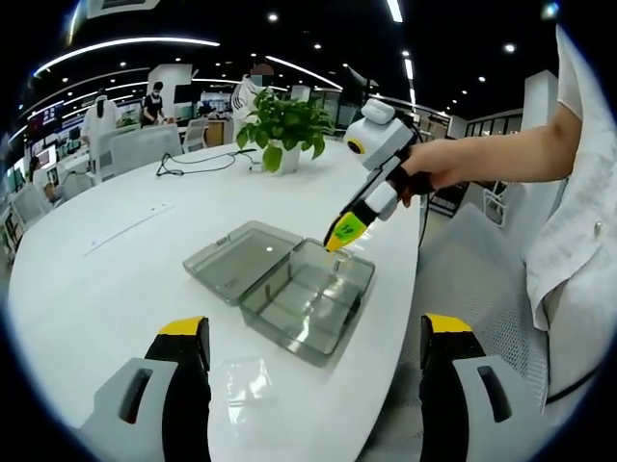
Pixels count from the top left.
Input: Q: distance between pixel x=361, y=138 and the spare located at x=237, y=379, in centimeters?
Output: 30.7
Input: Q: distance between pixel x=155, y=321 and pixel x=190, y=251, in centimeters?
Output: 15.1
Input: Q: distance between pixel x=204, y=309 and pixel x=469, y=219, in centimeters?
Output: 45.2
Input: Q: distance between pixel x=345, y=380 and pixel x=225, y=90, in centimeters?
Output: 586.5
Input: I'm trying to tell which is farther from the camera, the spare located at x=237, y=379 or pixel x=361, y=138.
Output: pixel x=361, y=138
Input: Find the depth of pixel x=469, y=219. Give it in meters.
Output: 0.291
